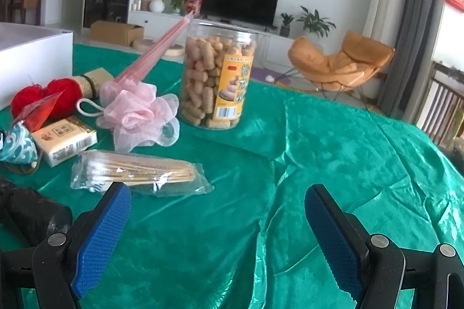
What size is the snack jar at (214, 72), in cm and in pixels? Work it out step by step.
Actual size: about 15.2 cm
Endpoints: (204, 127), (224, 25)
Size in pixels = sqrt((224 - 204)^2 + (127 - 25)^2) = 104 px
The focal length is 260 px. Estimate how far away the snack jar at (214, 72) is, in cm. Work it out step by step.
Distance = focal length * actual size / size in pixels = 260 * 15.2 / 104 = 38.0 cm
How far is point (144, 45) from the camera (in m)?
2.804
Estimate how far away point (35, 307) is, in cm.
11.3
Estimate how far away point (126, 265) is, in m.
0.172
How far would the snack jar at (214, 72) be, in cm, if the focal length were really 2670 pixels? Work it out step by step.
Distance = focal length * actual size / size in pixels = 2670 * 15.2 / 104 = 390.2 cm
